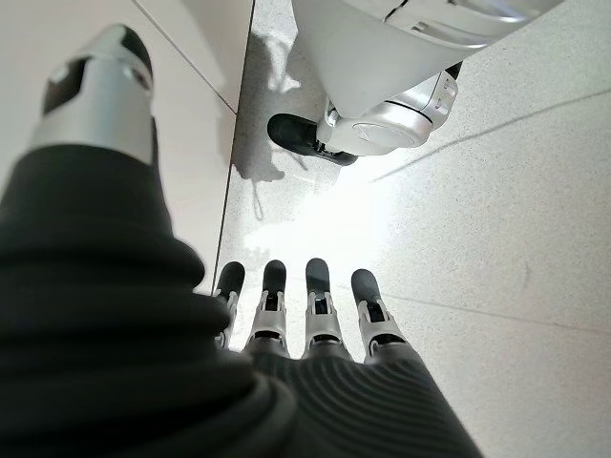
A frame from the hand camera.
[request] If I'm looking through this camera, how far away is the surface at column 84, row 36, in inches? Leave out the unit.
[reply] 7.1
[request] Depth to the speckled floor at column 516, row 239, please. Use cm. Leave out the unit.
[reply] 64.1
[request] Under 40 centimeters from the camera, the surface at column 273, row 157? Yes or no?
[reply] no
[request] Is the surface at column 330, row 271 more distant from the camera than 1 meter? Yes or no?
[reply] no
